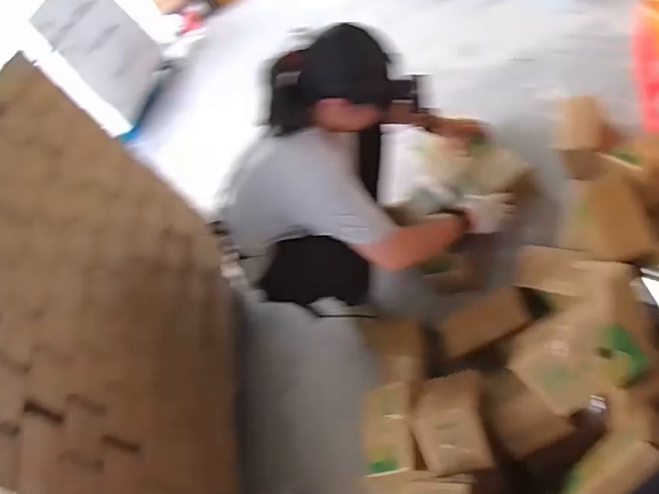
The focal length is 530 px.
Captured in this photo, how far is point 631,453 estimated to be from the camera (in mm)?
577

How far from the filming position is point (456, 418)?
811 mm

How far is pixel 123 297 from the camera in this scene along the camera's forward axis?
1296 mm

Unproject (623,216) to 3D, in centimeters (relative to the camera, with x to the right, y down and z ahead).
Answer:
(55.8, -5.8, 89.4)

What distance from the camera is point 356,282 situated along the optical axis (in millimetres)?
1352

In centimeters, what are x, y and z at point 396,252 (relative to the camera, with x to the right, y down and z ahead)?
(14.0, 1.1, 109.1)

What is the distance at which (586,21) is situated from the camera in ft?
5.253

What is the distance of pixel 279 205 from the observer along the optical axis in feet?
3.833

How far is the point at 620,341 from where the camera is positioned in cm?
67.4

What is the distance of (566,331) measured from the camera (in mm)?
725

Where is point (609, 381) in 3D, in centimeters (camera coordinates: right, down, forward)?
(41.5, 21.3, 70.2)

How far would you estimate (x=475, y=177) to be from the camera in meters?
1.351
